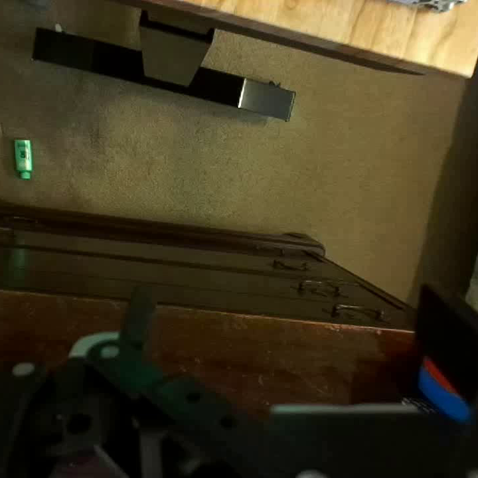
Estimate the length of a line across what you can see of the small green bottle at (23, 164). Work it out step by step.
True size ≈ 10.1 cm
Opposite edges: (22, 139), (24, 179)
Apparent size = √((24 - 22)² + (179 - 139)²) = 40 px
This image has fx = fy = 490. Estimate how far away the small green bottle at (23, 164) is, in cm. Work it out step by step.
Distance = focal length · true size / apparent size = 490 · 10.1 / 40 = 123.7 cm
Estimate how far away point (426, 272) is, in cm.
135.6
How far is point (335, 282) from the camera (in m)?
0.856
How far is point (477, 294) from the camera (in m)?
1.148
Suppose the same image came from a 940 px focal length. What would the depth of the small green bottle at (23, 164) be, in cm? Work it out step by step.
Distance = focal length · true size / apparent size = 940 · 10.1 / 40 = 237.3 cm
